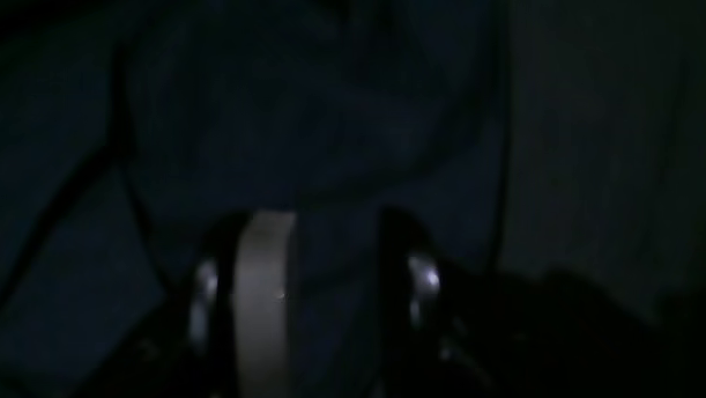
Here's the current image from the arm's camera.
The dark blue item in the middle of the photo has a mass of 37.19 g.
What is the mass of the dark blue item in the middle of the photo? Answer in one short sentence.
Its mass is 37.19 g.

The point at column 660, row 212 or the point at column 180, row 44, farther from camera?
the point at column 180, row 44

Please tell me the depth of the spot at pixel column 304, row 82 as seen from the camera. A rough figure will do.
about 33 centimeters

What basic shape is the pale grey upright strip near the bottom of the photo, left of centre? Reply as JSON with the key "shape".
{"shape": "rectangle"}

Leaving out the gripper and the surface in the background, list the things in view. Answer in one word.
Cloth

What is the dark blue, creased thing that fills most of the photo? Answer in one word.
Cloth

